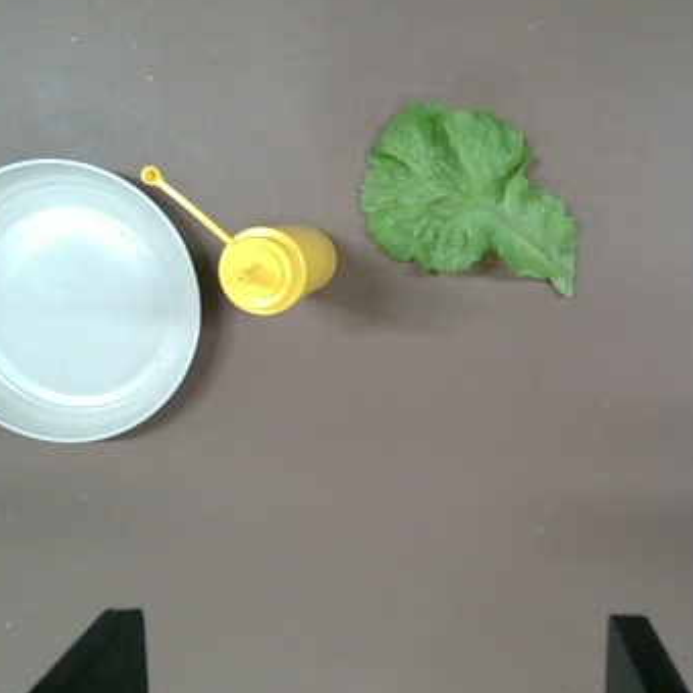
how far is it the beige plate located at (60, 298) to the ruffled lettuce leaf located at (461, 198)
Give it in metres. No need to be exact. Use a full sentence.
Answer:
distance from the beige plate located at (60, 298) to the ruffled lettuce leaf located at (461, 198) is roughly 0.30 metres
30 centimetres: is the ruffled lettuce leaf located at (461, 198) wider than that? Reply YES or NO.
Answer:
NO
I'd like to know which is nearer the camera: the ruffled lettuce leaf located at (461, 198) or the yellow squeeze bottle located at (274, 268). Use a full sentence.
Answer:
The ruffled lettuce leaf located at (461, 198) and the yellow squeeze bottle located at (274, 268) differ in depth, and the closer of them is the yellow squeeze bottle.
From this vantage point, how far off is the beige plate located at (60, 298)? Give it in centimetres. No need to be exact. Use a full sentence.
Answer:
The range from the camera to the beige plate located at (60, 298) is 56 centimetres.
